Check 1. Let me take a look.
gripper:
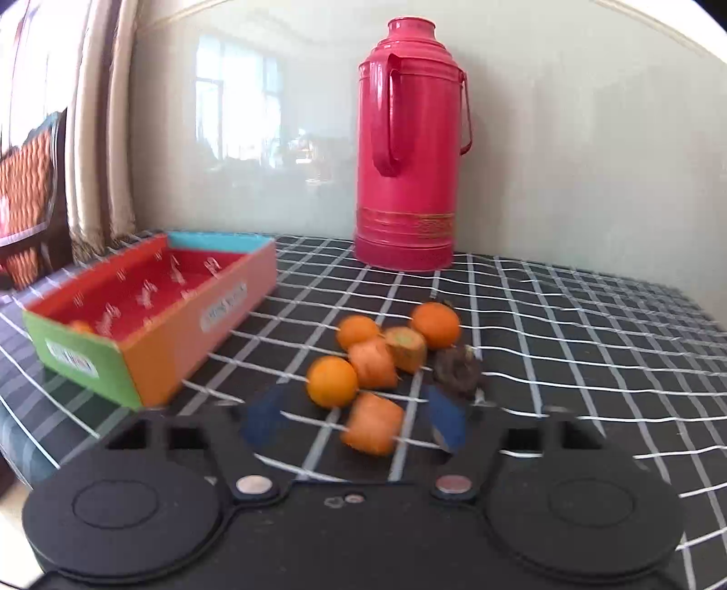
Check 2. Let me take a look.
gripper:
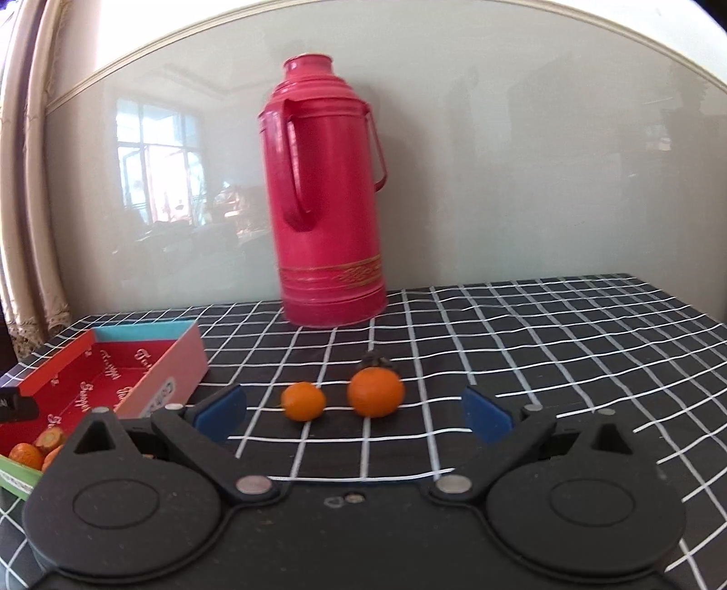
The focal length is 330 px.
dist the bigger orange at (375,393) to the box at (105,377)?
approximately 32.2 centimetres
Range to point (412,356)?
approximately 32.8 centimetres
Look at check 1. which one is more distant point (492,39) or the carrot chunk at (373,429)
point (492,39)
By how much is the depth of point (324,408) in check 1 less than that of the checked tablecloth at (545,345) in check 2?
10.3 centimetres
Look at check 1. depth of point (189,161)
approximately 59.9 centimetres
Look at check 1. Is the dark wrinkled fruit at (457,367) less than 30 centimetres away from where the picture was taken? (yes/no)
yes
